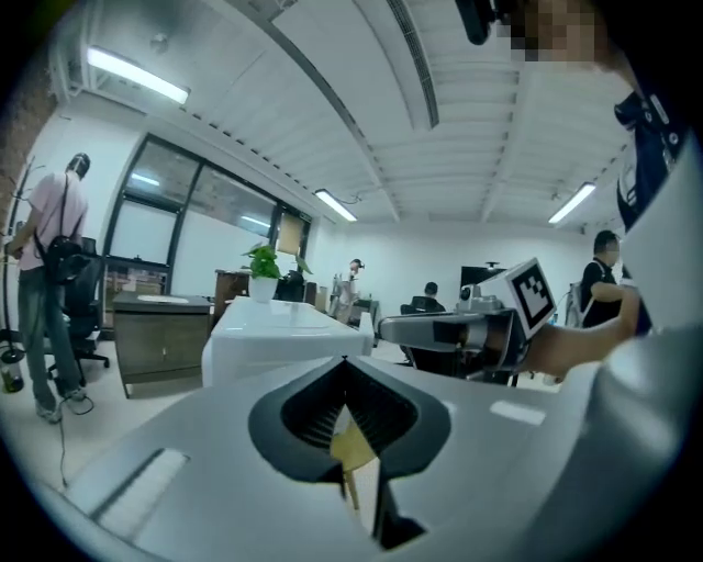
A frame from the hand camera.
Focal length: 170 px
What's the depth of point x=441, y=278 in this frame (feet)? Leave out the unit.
10.2
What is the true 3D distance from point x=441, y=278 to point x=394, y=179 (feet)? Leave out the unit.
6.8
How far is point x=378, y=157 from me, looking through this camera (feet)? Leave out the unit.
6.7
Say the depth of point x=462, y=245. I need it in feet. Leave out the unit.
9.8
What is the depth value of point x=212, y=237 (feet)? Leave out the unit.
6.9
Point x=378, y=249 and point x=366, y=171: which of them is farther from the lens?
point x=378, y=249
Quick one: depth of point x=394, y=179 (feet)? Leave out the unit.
8.1
